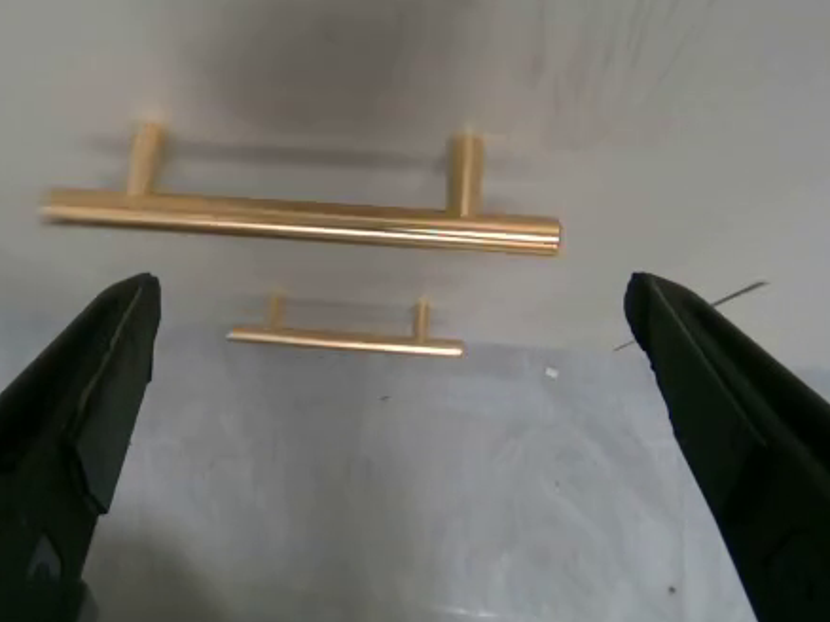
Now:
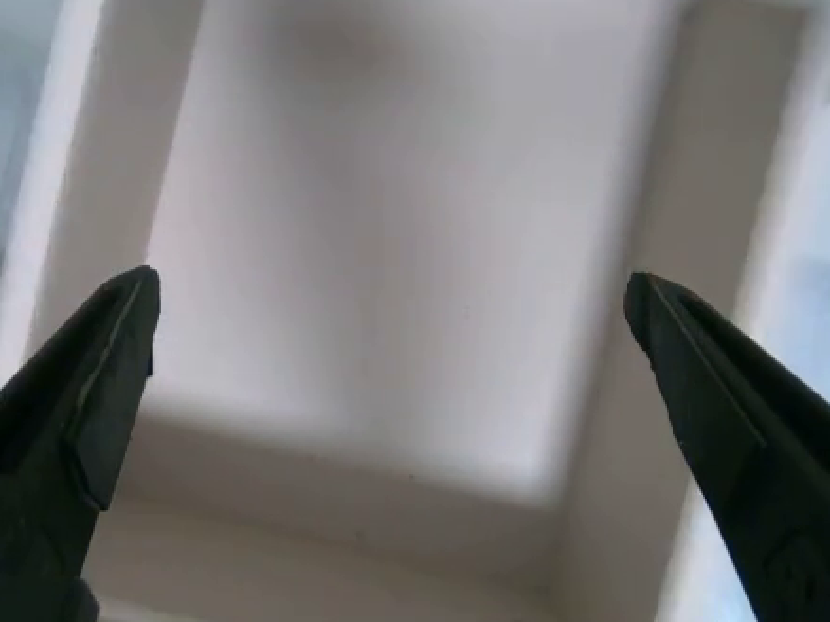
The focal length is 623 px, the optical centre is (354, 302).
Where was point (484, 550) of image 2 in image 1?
out of view
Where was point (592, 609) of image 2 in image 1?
out of view
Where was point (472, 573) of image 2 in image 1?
out of view
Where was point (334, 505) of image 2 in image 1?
out of view
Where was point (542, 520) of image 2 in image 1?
out of view
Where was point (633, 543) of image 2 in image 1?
out of view
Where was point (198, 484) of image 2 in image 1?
out of view
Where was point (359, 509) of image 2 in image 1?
out of view
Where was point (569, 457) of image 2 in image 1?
out of view
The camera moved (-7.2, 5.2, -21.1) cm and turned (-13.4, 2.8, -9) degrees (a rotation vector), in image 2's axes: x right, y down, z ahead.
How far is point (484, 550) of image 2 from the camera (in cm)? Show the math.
In image 1: out of view, so can't triangulate
Depth ~ 44.8 cm
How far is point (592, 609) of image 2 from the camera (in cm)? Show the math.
In image 1: out of view, so can't triangulate
Depth ~ 36.4 cm
